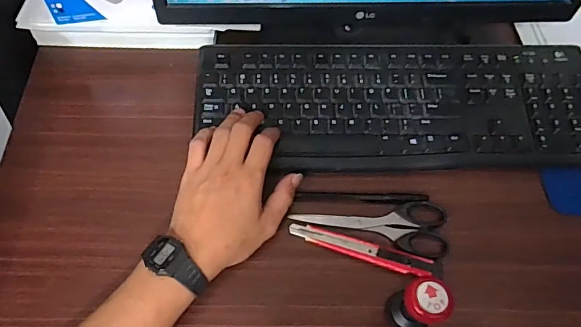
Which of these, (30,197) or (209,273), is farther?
(30,197)

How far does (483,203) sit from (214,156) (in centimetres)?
27.8

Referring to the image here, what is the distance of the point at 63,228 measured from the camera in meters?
0.419

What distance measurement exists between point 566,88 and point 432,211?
21.6 centimetres

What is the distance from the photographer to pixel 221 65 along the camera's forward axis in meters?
0.492

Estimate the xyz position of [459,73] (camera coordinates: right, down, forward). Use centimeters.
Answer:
(18.9, -10.1, 50.4)

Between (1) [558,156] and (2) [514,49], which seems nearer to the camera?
(1) [558,156]

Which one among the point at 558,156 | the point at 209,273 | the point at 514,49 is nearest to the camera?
the point at 209,273

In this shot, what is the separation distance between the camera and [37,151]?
1.531 ft

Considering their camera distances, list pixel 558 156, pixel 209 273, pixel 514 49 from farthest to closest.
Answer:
pixel 514 49, pixel 558 156, pixel 209 273

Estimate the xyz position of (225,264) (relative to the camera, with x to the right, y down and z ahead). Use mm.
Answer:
(-60, 92, 391)

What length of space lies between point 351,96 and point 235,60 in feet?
0.454

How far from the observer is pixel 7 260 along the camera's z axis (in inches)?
15.79

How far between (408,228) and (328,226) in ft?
0.258

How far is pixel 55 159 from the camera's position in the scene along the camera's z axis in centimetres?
46.8

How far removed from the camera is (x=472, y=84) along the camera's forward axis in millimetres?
503

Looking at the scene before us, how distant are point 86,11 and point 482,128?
18.03 inches

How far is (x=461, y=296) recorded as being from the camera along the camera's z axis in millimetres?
417

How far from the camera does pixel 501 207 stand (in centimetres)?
46.1

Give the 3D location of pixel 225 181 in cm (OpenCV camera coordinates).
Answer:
(-6.0, 1.6, 39.4)

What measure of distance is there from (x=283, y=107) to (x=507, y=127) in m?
0.240

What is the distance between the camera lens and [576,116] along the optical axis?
1.613 feet

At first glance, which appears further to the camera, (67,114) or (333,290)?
(67,114)
